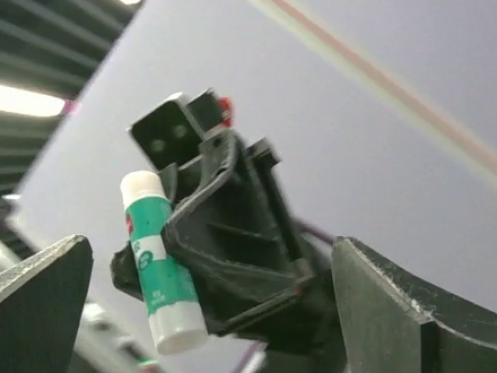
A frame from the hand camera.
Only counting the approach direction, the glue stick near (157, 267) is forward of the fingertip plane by 1.2cm.
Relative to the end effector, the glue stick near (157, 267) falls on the left.
